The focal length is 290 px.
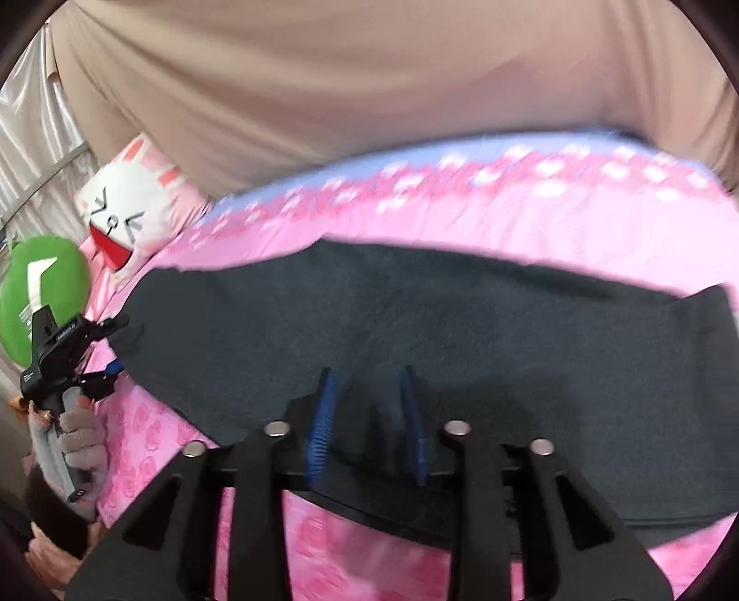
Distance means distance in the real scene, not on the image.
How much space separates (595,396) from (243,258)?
412mm

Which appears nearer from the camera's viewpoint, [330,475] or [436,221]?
[330,475]

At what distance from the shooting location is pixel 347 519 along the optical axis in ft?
0.396

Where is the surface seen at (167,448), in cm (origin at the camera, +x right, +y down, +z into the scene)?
(-17.9, 13.2, 18.3)

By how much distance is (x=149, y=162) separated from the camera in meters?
0.521

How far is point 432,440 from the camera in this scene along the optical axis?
75mm

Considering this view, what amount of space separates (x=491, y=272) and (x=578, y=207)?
15.1 cm

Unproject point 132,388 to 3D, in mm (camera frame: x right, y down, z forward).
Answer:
(-298, 111, 255)

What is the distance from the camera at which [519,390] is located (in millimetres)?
138

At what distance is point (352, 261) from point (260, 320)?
0.329 ft

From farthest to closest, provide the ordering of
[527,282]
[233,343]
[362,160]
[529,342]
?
[362,160] > [233,343] > [527,282] > [529,342]

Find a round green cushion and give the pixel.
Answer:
[46,287]

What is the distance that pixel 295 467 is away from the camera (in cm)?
6.6

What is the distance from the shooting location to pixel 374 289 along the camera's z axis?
0.229 m

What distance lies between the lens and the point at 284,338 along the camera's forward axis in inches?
8.80

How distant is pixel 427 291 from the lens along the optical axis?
0.693ft

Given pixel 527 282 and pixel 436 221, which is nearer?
pixel 527 282

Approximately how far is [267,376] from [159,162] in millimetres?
731
